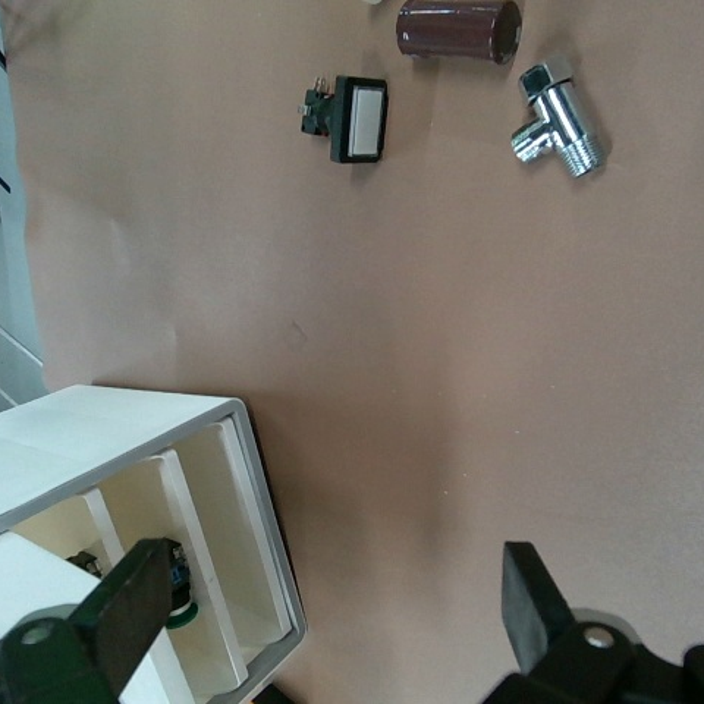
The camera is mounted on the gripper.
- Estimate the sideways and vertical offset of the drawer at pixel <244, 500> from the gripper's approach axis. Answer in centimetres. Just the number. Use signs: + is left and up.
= 11.5, -11.2
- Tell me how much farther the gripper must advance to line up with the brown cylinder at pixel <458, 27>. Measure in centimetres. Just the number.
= 14.7
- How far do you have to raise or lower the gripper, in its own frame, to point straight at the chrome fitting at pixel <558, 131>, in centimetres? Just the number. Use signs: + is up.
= 16.5
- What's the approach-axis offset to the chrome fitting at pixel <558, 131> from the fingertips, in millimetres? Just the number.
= 134
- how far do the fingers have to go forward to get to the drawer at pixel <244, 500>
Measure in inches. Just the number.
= 15.1
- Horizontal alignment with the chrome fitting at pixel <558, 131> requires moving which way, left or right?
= right
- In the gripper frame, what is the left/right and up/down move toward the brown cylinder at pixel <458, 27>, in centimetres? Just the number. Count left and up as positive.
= -5.5, 22.1
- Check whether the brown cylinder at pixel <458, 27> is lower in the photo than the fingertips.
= no
